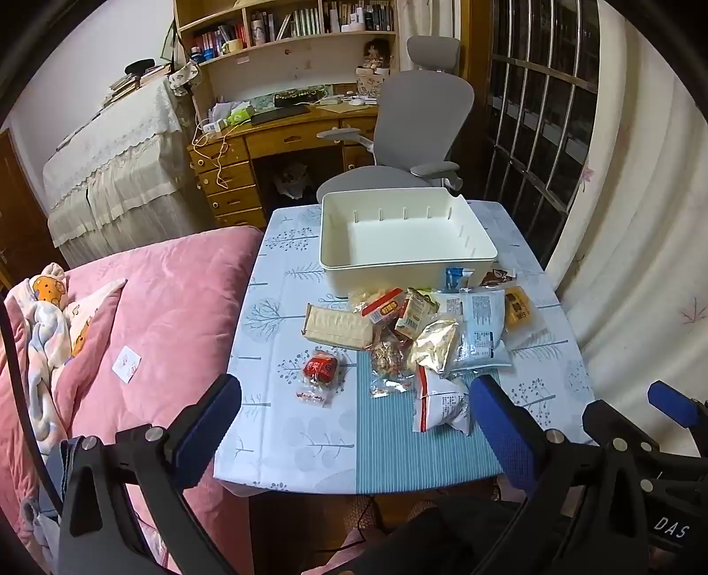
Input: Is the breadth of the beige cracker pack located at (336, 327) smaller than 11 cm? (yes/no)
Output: Yes.
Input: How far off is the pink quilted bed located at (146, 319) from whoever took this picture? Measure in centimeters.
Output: 66.5 cm.
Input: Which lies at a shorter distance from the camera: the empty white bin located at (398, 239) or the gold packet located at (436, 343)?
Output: The gold packet, by the look of it.
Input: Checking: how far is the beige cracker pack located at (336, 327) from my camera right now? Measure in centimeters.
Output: Around 44.0 cm.
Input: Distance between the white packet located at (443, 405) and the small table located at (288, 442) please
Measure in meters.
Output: Roughly 0.223 m.
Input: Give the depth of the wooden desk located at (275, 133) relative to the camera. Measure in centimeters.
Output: That's 113.6 cm.
